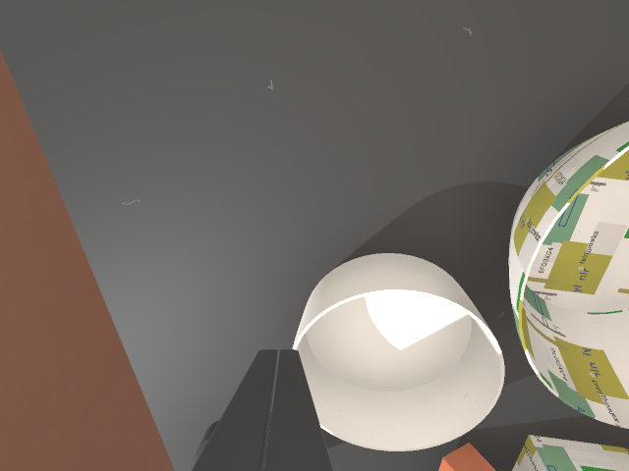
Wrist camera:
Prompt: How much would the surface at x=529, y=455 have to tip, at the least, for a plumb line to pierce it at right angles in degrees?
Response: 90°

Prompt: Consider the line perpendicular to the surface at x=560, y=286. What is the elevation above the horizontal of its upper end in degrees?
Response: 90°

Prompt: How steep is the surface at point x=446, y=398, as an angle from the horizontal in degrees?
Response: 86°

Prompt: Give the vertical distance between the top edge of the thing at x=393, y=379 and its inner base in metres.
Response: 0.047m

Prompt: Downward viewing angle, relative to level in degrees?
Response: 66°

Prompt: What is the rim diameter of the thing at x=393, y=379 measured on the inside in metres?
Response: 0.125m

